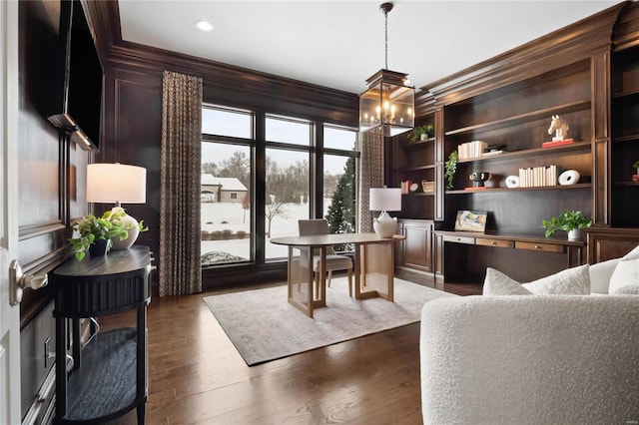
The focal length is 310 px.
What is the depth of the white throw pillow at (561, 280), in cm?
118.5
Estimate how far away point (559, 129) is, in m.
3.650
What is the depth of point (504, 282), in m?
1.132
